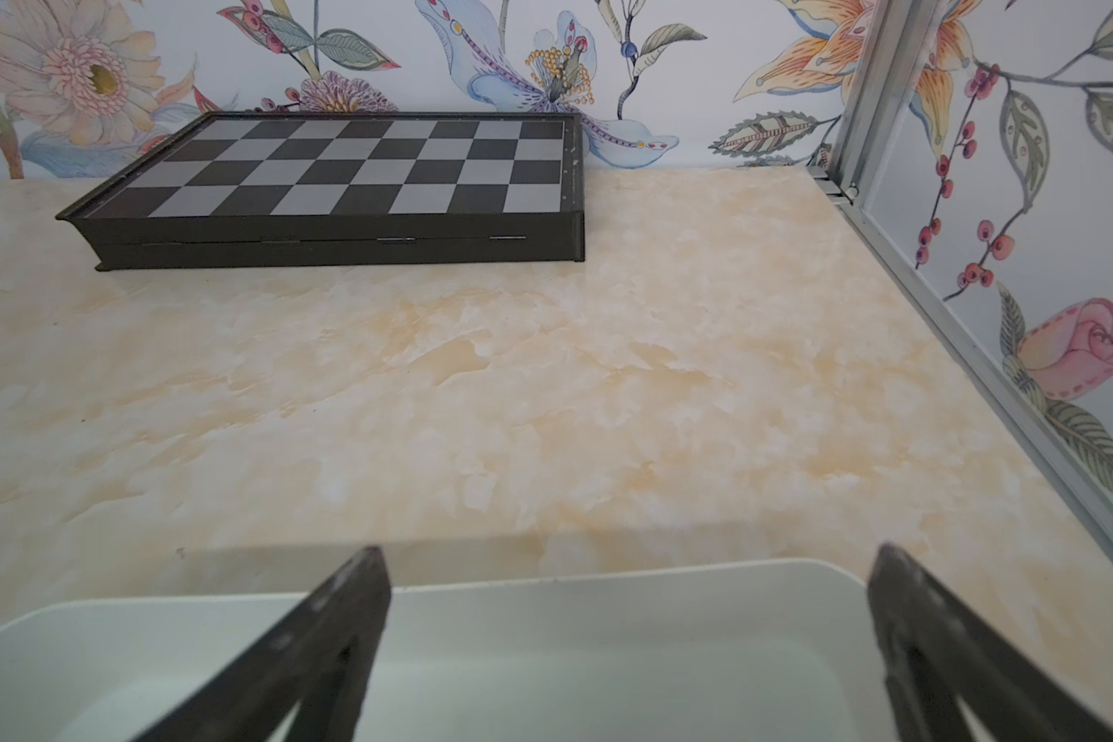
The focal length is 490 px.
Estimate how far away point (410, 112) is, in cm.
42.4
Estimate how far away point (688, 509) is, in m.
0.21
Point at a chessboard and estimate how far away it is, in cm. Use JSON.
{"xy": [263, 189], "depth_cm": 32.6}
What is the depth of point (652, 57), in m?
0.42
